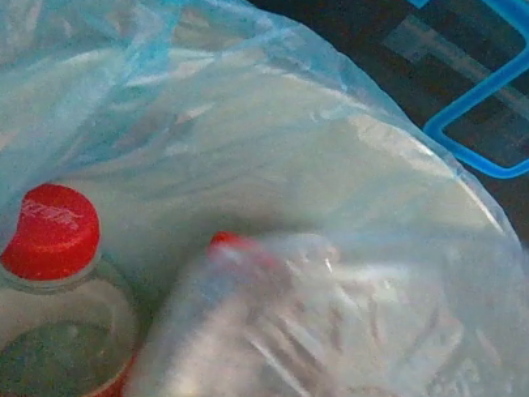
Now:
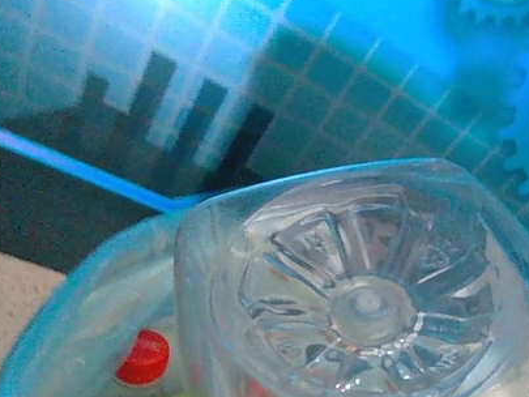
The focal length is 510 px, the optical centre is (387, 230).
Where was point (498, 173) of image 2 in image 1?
out of view
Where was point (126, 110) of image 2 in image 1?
out of view
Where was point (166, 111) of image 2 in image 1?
out of view
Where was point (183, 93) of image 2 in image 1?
out of view
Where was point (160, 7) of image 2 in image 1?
out of view
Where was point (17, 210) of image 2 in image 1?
out of view
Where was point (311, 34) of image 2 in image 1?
out of view
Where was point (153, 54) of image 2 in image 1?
out of view
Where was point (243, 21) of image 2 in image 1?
out of view
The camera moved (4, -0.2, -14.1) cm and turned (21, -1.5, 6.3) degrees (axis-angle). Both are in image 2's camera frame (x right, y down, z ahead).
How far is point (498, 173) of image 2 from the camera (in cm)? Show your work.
Match in image 1: out of view, so can't triangulate
Estimated depth ≈ 49.8 cm
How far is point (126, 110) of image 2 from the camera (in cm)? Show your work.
Match in image 1: out of view, so can't triangulate
Estimated depth ≈ 43.0 cm
